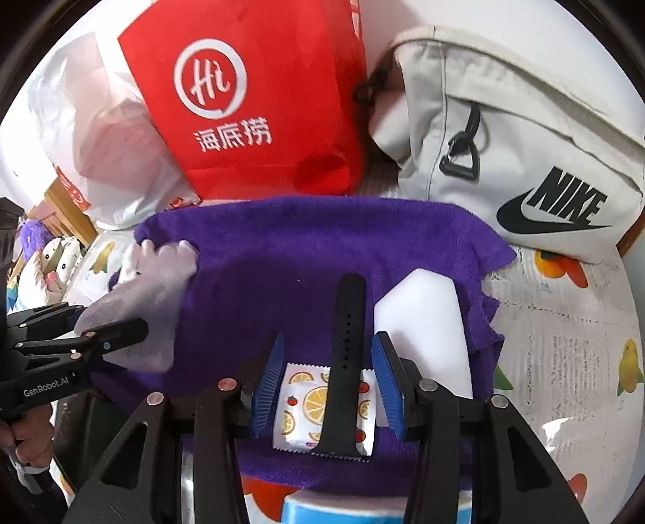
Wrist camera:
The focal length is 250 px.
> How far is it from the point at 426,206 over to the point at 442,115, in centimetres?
7.9 centimetres or so.
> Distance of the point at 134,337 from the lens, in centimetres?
The point at 134,337 sits about 14.3 centimetres away.
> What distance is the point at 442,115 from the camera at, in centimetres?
Approximately 15.1 centimetres.
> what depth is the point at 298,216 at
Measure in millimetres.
That's 216 millimetres.
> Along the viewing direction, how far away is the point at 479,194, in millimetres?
166 millimetres.
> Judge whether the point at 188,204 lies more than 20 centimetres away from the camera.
yes
